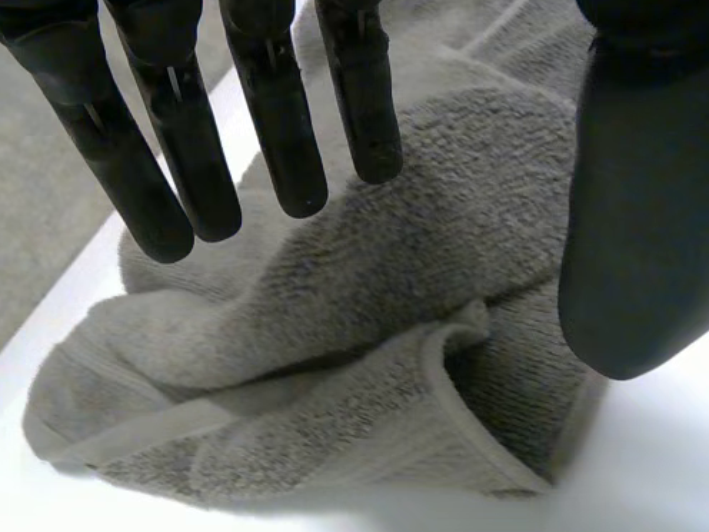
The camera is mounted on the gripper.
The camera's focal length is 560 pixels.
1. How far away does the spot at pixel (36, 366) sit from the point where this was shot?
528 mm or so.
2. When you look at this picture and think about how far things are from the camera, which would you say is nearer, the spot at pixel (32, 129) or the spot at pixel (5, 401)?
The spot at pixel (5, 401) is closer.
3. How long would a straight line from the spot at pixel (36, 366) to the spot at pixel (248, 152) be?
It comes to 290 mm.
